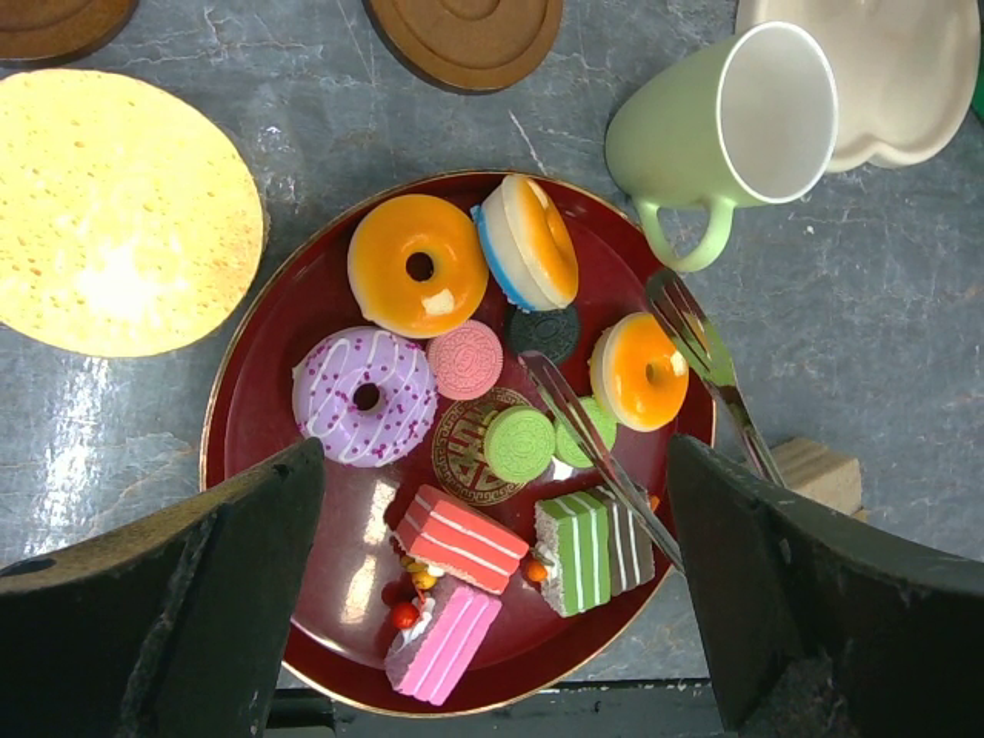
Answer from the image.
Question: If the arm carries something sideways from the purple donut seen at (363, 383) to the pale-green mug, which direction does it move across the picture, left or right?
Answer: Right

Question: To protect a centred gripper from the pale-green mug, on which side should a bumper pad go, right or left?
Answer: Right

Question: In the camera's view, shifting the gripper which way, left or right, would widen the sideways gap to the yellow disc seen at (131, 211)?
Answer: Right

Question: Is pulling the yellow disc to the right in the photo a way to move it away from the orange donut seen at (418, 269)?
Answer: No

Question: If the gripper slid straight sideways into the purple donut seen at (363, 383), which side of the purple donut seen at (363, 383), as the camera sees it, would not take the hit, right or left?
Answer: Left

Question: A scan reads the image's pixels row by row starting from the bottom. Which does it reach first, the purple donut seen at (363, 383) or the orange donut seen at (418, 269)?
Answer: The purple donut

